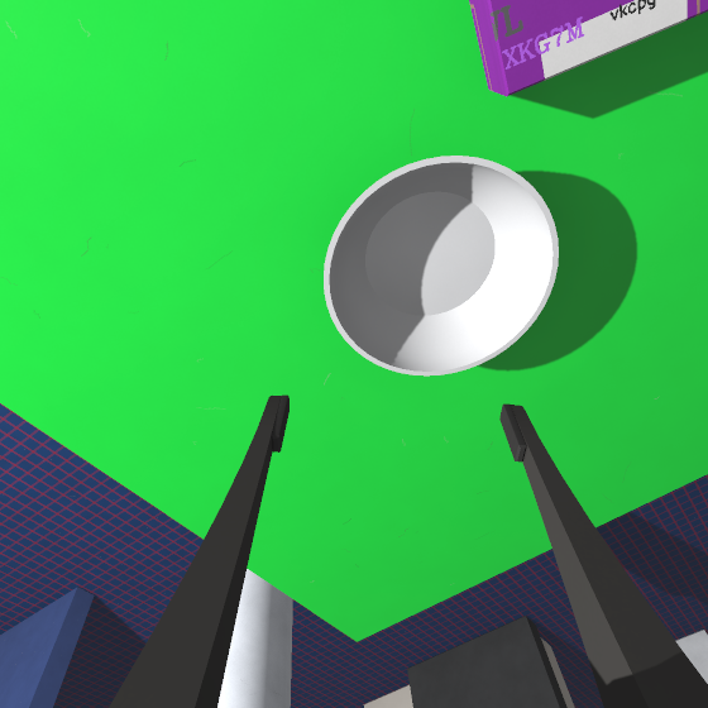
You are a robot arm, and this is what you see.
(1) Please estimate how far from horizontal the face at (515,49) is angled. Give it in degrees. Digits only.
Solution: 0
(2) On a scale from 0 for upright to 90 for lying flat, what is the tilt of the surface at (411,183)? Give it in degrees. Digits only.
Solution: 42
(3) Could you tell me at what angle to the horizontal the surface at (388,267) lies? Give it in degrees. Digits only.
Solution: 0
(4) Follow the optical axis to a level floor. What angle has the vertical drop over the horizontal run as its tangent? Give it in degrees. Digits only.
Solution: 57
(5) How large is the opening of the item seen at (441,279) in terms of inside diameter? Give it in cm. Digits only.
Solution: 9
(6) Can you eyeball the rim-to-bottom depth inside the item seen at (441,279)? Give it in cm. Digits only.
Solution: 2
